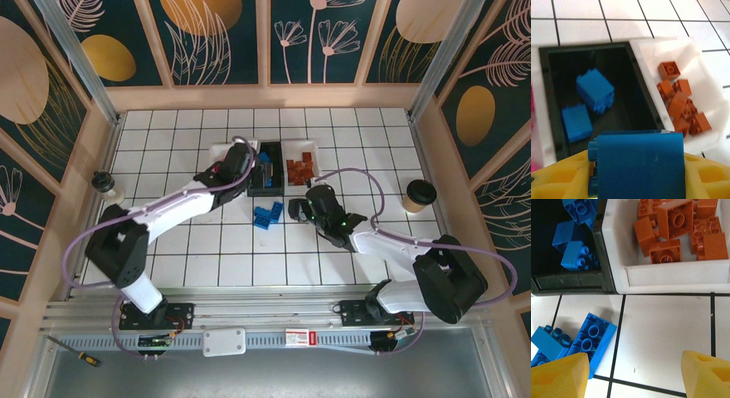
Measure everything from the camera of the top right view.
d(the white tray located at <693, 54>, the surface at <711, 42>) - 18.7 cm
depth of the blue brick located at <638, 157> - 7.1 cm
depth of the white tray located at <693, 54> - 27.7 cm
